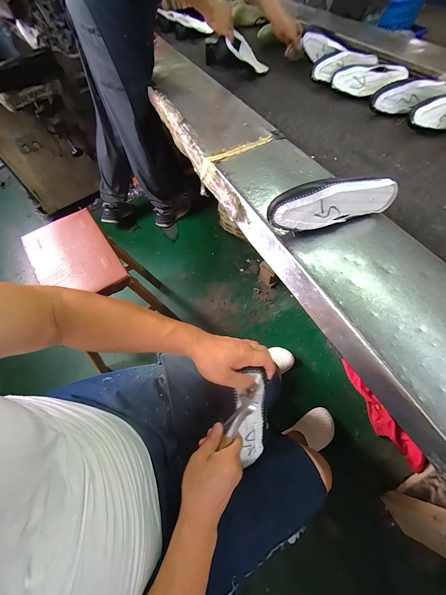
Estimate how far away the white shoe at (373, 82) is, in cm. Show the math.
Opposite edges: (331, 81), (408, 77)
True size parallel to the image plane ≈ 26.5 cm
Size in pixels = √((408 - 331)² + (81 - 77)²) = 77 px
Focal length ≈ 230 px
Depth = focal length × true size / size in pixels = 230 × 26.5 / 77 = 79.2 cm
